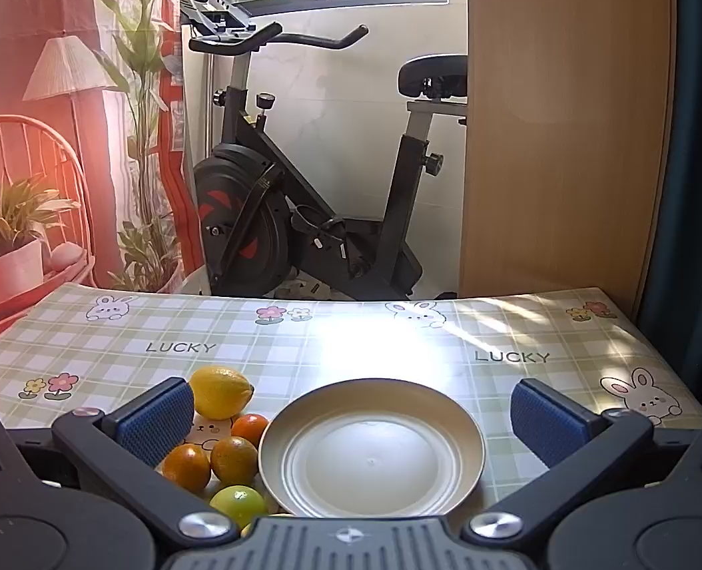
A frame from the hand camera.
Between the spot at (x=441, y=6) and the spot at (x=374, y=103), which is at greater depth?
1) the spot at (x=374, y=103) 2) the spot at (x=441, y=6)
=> 1)
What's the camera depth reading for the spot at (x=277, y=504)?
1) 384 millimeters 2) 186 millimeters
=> 1)
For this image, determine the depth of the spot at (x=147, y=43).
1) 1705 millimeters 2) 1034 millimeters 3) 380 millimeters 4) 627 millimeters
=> 2)
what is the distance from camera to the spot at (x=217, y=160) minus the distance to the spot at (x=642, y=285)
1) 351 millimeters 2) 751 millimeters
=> 2)
